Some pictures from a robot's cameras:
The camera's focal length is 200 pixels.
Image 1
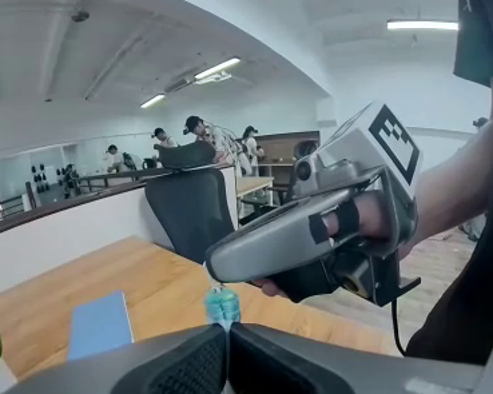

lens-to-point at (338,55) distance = 3.52 m
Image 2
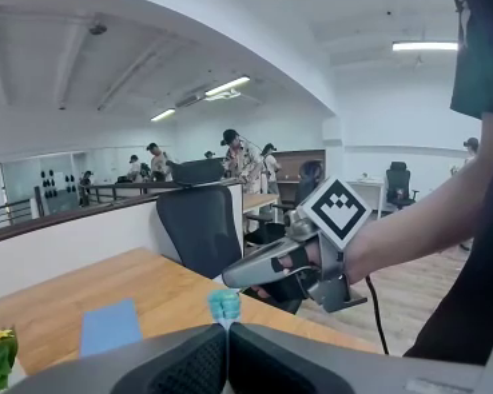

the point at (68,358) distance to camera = 0.25 m
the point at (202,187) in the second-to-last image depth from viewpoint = 1.09 m
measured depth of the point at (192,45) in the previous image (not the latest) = 3.43 m
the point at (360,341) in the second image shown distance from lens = 0.35 m
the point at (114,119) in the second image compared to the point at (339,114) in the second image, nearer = The point at (339,114) in the second image
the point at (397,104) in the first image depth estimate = 3.26 m
